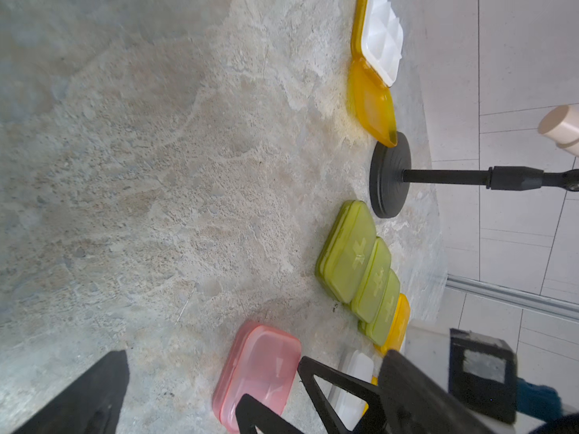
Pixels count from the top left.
<question>If a hand at the photo's centre reaches for the black stand seen at (391, 174), does it go right or left?</question>
<answer>right</answer>
<question>To move the black stand seen at (391, 174) toward the frame edge it is already nearest, should the wrist yaw left or right?</question>
<answer>left</answer>
